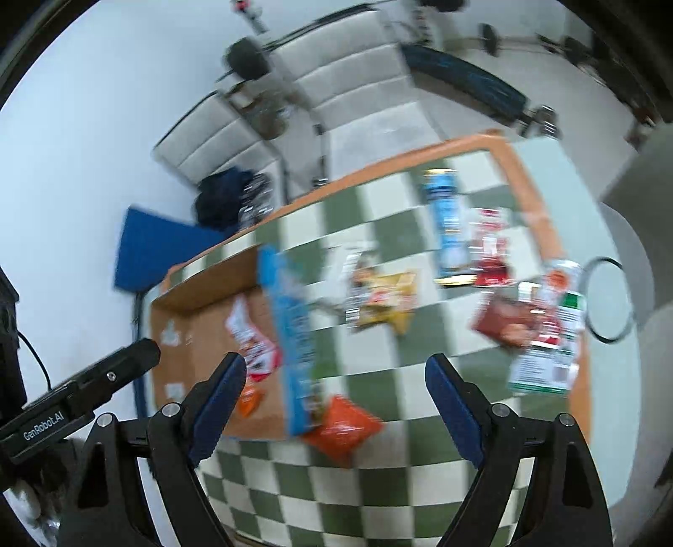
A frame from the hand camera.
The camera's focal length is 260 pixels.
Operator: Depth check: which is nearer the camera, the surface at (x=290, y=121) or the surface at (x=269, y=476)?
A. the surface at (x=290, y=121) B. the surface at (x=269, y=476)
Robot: B.
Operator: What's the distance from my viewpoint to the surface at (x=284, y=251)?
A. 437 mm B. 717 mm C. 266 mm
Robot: A.
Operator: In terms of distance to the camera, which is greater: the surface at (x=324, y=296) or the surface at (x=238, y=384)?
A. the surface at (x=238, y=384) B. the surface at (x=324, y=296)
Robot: B.
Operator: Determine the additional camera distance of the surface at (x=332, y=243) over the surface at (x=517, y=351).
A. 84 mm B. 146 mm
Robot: B.
